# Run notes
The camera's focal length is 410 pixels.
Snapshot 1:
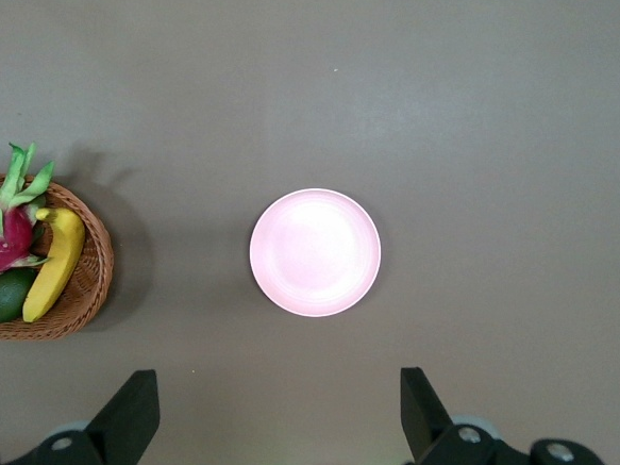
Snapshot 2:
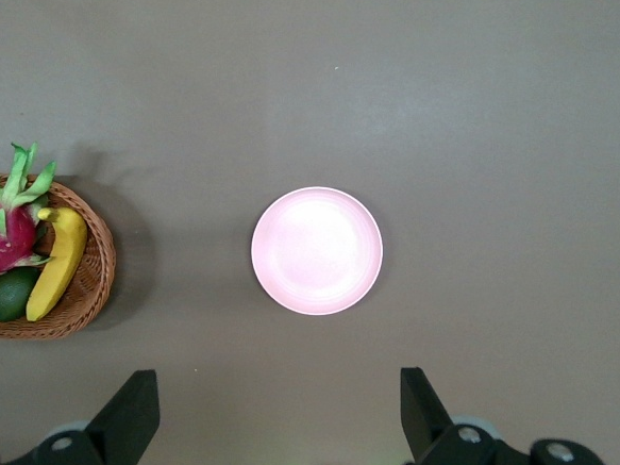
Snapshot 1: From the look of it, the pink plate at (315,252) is 63.1 cm from the camera.
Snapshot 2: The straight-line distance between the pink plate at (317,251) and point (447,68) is 32.9 cm.
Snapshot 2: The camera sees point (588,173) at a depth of 61.1 cm.
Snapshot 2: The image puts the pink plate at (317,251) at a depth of 63.1 cm.
